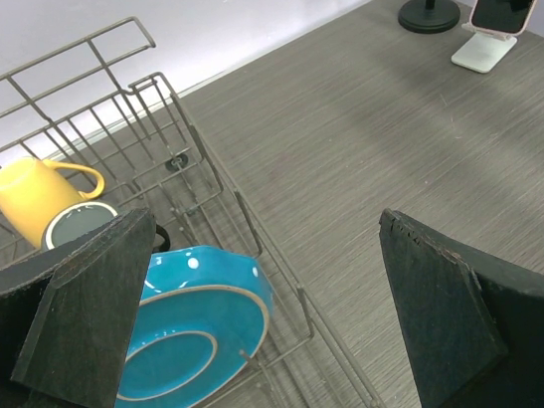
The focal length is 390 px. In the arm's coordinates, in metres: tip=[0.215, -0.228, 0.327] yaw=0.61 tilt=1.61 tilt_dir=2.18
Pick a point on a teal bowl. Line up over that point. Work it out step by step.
Teal bowl: at (190, 329)
Going straight down, the gripper lands at: (320, 401)
Offset right in the picture ≈ -0.080 m
Offset up in the picture ≈ 0.016 m
Picture right, in the arm's axes = (cos(yaw), sin(yaw)) = (cos(0.61), sin(0.61)) = (0.820, 0.573)
Picture up, in the arm's axes = (-sin(yaw), cos(yaw)) = (-0.573, 0.820)
Move = offset right × picture right + offset up × picture up = -0.080 × (0.820, 0.573) + 0.016 × (-0.573, 0.820) = (-0.075, -0.033) m
New position = tip + move = (0.215, -0.228) + (-0.075, -0.033) = (0.140, -0.261) m
Distance to move = √((-0.075)² + (-0.033)²) = 0.082 m
Already lined up (within 0.02 m)? 0.082 ≥ 0.02, so no
